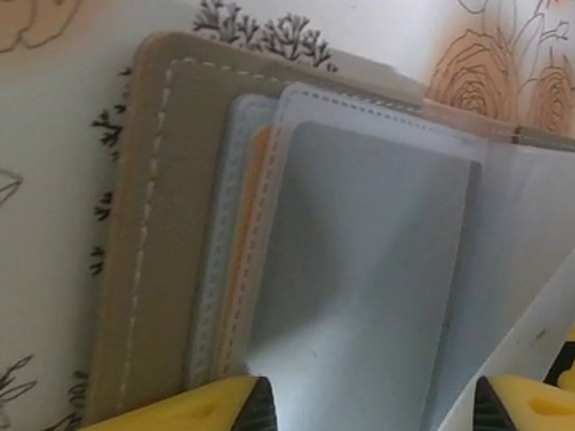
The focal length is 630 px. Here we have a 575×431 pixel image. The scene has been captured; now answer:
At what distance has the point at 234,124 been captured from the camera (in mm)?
96

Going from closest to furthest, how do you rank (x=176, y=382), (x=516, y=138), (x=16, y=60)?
(x=16, y=60) < (x=176, y=382) < (x=516, y=138)

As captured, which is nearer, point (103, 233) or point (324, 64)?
point (103, 233)

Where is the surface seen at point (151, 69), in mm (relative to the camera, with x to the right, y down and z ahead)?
(-18, -20, 86)

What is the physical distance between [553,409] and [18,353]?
67 mm

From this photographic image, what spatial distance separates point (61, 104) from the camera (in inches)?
3.16

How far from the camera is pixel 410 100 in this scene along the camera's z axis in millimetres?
125

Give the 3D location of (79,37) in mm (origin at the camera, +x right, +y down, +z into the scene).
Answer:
(-26, -22, 80)

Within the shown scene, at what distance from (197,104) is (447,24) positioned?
2.56 inches

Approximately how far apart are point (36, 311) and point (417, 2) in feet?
0.289

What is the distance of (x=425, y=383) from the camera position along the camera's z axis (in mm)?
140

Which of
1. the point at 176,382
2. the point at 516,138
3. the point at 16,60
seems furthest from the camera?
the point at 516,138

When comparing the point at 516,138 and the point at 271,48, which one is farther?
the point at 516,138

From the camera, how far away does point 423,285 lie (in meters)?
0.132

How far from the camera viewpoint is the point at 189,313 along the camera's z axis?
97mm

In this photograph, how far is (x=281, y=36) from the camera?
0.100 meters

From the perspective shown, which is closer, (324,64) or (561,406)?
(561,406)

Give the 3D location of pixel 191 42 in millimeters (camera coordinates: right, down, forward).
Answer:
(-13, -25, 89)

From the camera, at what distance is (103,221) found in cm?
8.7

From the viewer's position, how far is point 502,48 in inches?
5.71

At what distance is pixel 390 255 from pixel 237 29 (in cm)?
5.4
